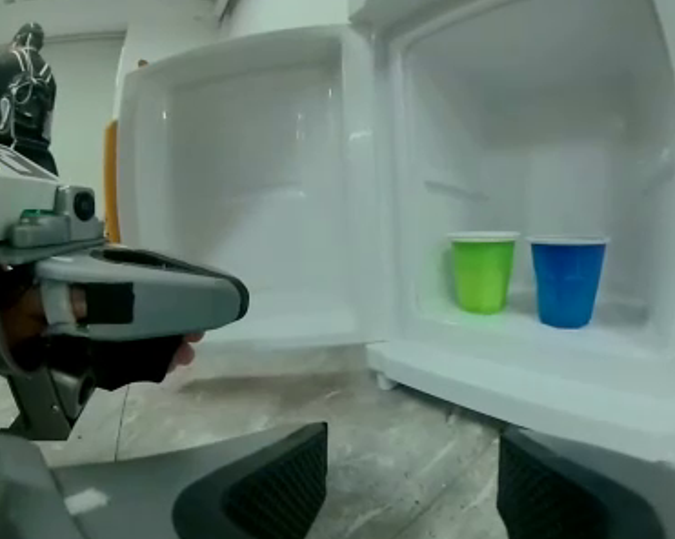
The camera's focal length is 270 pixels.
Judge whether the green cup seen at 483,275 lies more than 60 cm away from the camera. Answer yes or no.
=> no
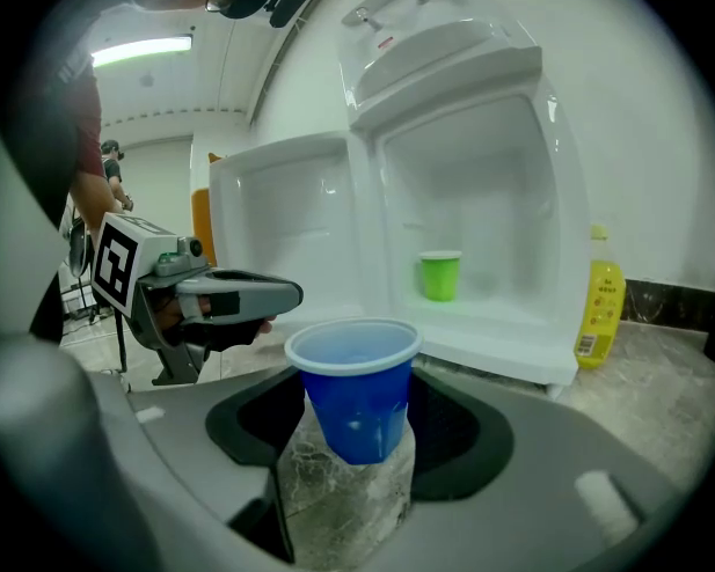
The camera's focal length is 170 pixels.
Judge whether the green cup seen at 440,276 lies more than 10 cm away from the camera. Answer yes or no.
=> yes
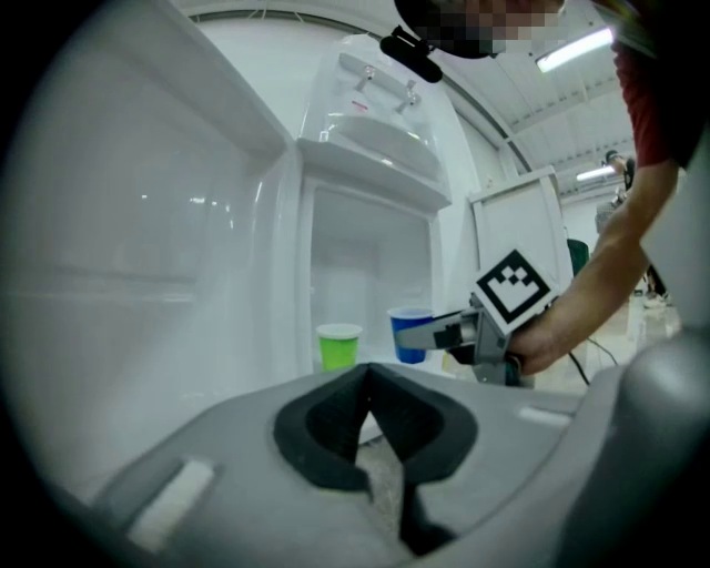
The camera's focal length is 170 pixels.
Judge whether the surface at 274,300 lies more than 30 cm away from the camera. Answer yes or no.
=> no
